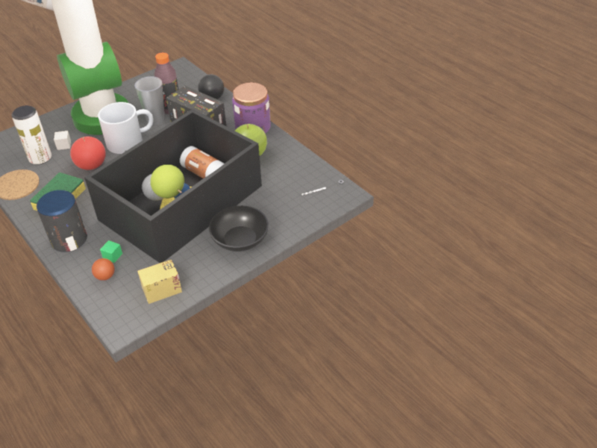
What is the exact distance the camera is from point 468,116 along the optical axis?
313.5 cm

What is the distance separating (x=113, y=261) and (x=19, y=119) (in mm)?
413

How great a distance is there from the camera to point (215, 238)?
138.6 cm

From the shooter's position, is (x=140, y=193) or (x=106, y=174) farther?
(x=140, y=193)

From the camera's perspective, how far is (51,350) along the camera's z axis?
7.406 feet

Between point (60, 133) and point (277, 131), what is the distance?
0.516 m

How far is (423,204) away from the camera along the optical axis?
2722mm

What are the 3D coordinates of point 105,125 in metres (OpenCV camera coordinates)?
(-0.442, -0.225, 1.570)

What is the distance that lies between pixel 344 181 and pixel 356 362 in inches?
33.90

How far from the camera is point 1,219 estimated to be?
270.8cm

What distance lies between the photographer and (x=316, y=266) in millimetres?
2496

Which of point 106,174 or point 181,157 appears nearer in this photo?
point 106,174

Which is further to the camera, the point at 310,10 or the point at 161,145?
the point at 310,10

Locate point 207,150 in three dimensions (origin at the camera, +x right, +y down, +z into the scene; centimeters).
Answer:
(-21.0, -16.9, 157.8)

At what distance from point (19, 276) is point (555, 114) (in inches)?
93.66

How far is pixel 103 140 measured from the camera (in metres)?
1.658

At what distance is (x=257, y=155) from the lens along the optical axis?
4.788 feet
